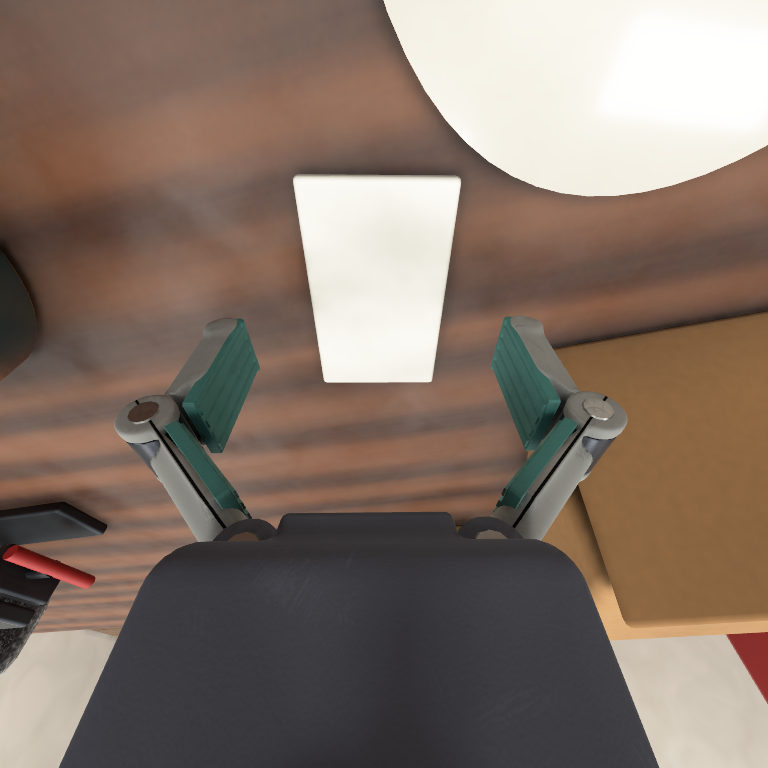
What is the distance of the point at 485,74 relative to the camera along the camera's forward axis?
10.0 cm

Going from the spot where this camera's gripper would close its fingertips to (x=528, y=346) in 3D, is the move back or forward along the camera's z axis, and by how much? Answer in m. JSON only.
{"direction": "back", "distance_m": 0.023}

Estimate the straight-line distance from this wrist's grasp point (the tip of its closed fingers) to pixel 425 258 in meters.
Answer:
0.04

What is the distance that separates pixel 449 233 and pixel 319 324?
0.228 feet

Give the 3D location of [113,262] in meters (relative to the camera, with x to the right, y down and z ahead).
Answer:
(-0.114, -0.051, 0.144)

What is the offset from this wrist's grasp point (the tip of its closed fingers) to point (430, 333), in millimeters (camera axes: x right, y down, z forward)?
(26, -8, 30)

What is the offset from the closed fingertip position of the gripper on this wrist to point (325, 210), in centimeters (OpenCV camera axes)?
(-1.8, -4.8, -0.9)

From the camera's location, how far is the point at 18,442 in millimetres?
229

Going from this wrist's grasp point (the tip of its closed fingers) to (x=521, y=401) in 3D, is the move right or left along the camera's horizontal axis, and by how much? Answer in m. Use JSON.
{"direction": "right", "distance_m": 0.049}

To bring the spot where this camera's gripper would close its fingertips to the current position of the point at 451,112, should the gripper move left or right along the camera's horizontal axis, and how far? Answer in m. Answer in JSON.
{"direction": "right", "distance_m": 0.025}

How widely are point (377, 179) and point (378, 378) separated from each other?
0.312ft

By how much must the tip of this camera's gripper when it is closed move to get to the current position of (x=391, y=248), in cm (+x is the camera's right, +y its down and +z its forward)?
(0.7, -3.8, 0.1)

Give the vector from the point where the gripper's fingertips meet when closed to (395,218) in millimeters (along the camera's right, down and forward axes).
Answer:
(8, -46, -7)

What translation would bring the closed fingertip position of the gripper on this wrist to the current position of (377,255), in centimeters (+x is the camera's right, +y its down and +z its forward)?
(0.1, -3.5, 0.3)

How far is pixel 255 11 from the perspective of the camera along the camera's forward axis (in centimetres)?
9.5

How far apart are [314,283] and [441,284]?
0.06 m

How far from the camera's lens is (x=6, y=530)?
11.78 inches

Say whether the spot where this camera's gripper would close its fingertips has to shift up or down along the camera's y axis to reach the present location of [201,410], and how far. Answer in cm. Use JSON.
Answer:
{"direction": "down", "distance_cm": 2.4}

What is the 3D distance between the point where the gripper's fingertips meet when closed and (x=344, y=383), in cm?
6.4

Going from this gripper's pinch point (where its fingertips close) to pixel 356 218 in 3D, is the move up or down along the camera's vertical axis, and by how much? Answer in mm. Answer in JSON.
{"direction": "up", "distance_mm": 46}
